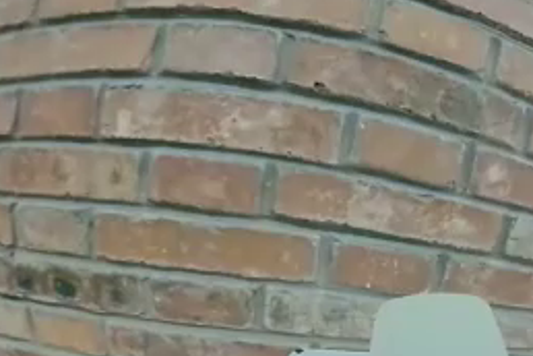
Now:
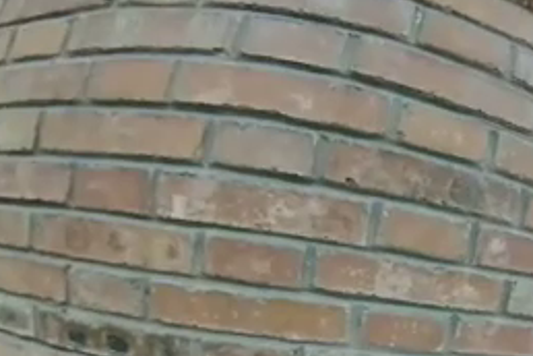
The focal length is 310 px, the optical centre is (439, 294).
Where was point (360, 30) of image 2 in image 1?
out of view
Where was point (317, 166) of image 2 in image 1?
[280, 69]
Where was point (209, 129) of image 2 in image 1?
[160, 34]
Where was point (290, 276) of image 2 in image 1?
[246, 200]
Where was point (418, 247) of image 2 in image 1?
[400, 168]
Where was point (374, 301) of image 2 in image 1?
[347, 231]
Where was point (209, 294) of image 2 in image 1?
[156, 224]
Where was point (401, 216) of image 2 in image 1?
[381, 129]
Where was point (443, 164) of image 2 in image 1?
[434, 71]
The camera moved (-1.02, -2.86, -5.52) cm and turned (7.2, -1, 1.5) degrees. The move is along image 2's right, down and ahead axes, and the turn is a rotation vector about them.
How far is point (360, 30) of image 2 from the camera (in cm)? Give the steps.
In image 1: out of view, so can't triangulate
Estimated depth ≈ 26.7 cm
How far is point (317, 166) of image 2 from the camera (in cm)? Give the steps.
In image 1: (280, 69)
Lens distortion: too large to triangulate
Estimated depth ≈ 29.5 cm
